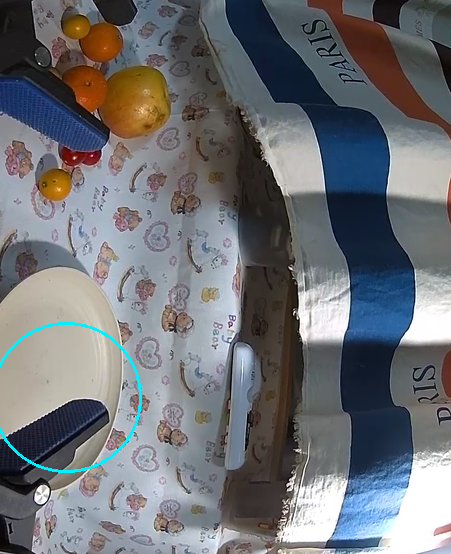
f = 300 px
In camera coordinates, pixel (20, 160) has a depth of 7 inches.
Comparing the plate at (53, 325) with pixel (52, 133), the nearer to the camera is pixel (52, 133).
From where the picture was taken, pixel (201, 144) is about 13 inches away.
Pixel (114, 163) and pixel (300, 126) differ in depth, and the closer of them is pixel (300, 126).
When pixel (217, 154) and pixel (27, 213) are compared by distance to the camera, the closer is pixel (27, 213).
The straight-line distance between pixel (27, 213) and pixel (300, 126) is 9 inches.
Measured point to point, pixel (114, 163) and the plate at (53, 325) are 8 inches apart.
